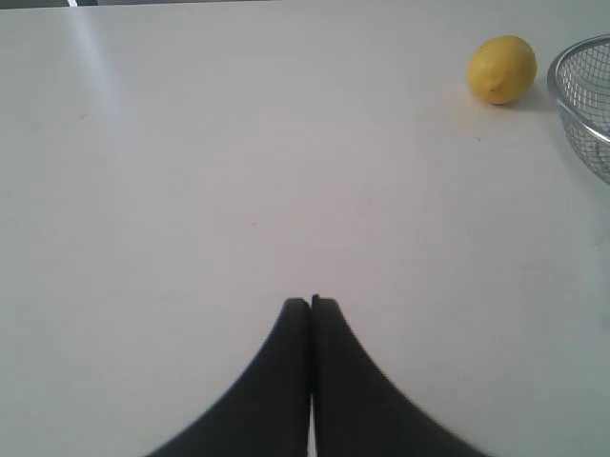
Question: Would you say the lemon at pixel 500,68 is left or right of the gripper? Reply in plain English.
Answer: Horizontally, the lemon at pixel 500,68 is offset from the gripper to the right.

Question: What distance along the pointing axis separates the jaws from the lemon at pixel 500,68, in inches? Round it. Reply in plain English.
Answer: For the fingertips to be even with the lemon at pixel 500,68, the arm must advance 11 in.

